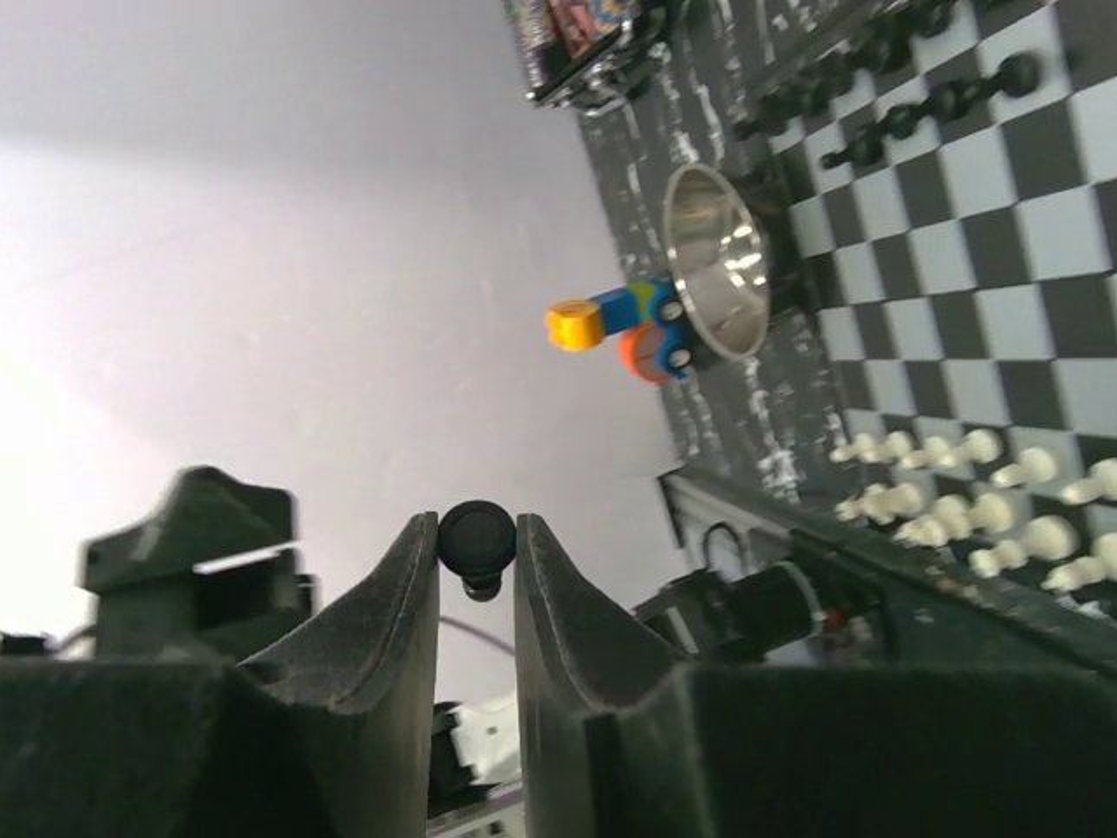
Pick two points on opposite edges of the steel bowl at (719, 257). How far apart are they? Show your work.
True size: about 13.8 cm
Edge pixels: (696, 163), (745, 358)
Apparent size = sqrt((745 - 696)^2 + (358 - 163)^2) = 201 px
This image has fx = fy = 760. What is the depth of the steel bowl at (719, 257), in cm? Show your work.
Depth = focal length * true size / apparent size = 760 * 13.8 / 201 = 52.2 cm
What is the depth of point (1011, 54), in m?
0.272
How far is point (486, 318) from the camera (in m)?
0.873
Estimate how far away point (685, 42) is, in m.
0.533
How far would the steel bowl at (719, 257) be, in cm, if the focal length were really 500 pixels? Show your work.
Depth = focal length * true size / apparent size = 500 * 13.8 / 201 = 34.3 cm
